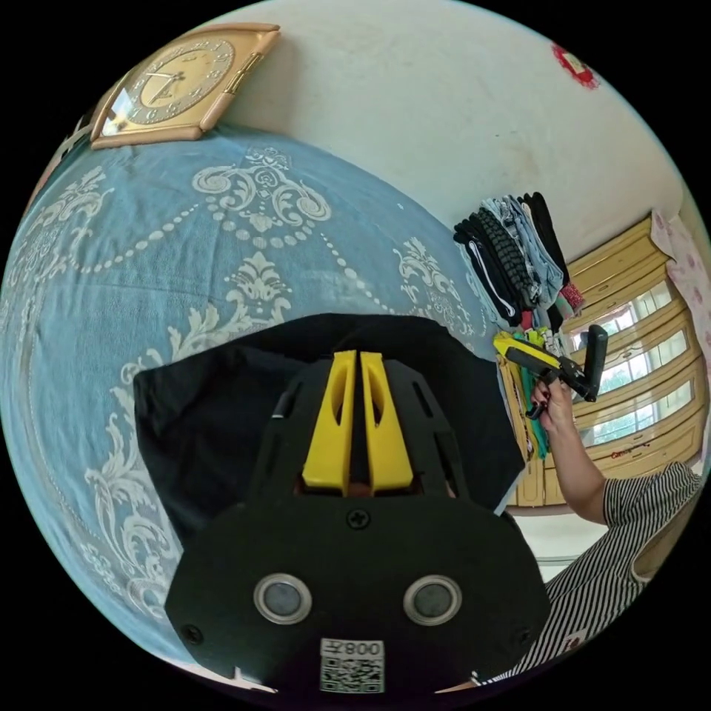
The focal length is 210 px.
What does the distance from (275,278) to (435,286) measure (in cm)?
48.3

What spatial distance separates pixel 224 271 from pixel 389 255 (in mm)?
388

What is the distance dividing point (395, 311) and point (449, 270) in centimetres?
46.5

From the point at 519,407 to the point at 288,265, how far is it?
843 mm

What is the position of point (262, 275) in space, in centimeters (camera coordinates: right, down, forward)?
(-14.2, -12.8, 27.5)

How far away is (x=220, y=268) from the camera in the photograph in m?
0.24

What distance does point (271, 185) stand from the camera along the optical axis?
0.34 metres

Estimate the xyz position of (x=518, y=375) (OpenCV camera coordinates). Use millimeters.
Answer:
(596, 49, 636)

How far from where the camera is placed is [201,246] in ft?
0.74

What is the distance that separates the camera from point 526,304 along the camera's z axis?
2.480ft

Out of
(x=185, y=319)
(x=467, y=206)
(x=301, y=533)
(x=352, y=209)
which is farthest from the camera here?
(x=467, y=206)

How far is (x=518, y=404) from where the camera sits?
0.62 meters

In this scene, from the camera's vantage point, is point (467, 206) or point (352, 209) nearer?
point (352, 209)

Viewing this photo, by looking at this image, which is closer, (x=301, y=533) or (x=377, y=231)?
(x=301, y=533)

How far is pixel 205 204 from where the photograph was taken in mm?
240

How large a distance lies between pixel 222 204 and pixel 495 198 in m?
1.24

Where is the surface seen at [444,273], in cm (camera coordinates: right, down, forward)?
(31.1, -31.7, 66.9)

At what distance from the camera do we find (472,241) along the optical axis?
0.85m

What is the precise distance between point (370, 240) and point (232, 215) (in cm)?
31.8

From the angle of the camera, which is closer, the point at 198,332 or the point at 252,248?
the point at 198,332

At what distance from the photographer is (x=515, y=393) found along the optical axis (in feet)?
2.08

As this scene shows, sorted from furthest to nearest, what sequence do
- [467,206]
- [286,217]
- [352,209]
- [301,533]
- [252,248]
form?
[467,206], [352,209], [286,217], [252,248], [301,533]

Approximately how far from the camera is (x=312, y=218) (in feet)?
1.22
